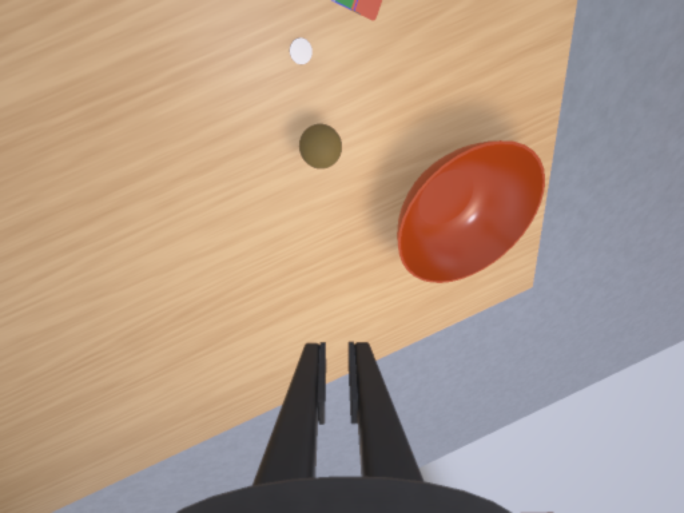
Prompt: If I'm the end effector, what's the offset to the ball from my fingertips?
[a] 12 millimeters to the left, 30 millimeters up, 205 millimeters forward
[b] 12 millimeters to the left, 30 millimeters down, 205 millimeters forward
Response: [a] 12 millimeters to the left, 30 millimeters up, 205 millimeters forward

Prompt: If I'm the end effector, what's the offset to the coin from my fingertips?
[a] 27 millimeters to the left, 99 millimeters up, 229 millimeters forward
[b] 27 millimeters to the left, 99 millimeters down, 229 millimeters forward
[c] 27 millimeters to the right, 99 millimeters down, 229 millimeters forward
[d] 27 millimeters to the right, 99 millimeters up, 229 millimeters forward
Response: [a] 27 millimeters to the left, 99 millimeters up, 229 millimeters forward

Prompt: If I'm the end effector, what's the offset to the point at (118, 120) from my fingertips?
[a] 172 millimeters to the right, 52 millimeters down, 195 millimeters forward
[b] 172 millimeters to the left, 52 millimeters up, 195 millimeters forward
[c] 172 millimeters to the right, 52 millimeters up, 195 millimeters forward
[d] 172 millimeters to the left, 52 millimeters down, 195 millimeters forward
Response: [b] 172 millimeters to the left, 52 millimeters up, 195 millimeters forward

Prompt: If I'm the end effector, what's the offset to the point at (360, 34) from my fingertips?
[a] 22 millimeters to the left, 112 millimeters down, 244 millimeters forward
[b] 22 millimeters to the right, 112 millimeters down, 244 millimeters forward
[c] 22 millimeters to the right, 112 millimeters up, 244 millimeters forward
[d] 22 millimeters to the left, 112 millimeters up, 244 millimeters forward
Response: [c] 22 millimeters to the right, 112 millimeters up, 244 millimeters forward

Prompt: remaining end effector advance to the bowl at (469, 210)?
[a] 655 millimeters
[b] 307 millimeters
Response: [b] 307 millimeters

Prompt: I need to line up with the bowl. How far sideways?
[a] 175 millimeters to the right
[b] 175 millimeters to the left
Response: [a] 175 millimeters to the right

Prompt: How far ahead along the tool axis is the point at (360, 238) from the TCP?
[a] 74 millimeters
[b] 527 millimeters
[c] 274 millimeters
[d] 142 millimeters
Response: [c] 274 millimeters

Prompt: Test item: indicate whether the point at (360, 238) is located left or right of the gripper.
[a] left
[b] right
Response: [b] right

